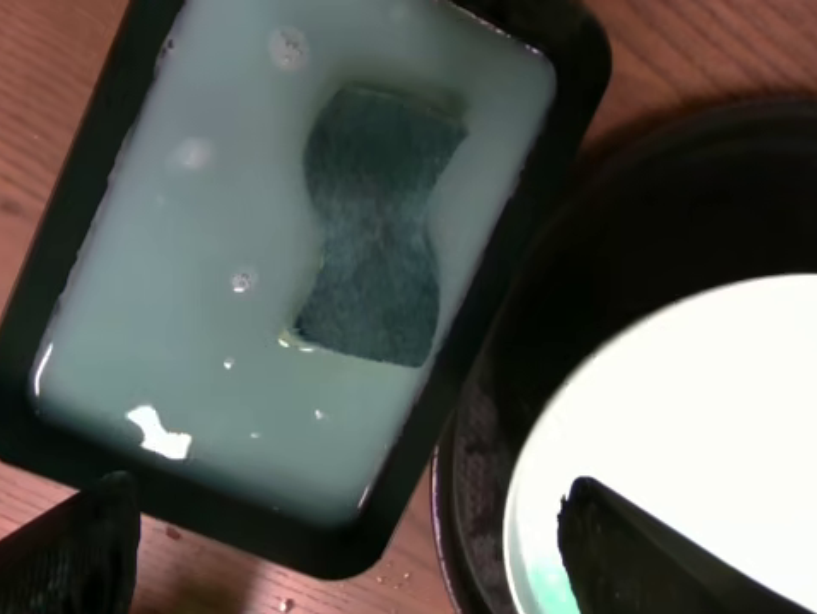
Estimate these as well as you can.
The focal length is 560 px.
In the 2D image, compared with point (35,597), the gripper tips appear higher.
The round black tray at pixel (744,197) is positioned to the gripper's right.
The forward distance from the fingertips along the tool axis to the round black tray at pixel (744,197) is 8.0 inches.
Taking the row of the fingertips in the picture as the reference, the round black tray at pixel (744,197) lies above it.
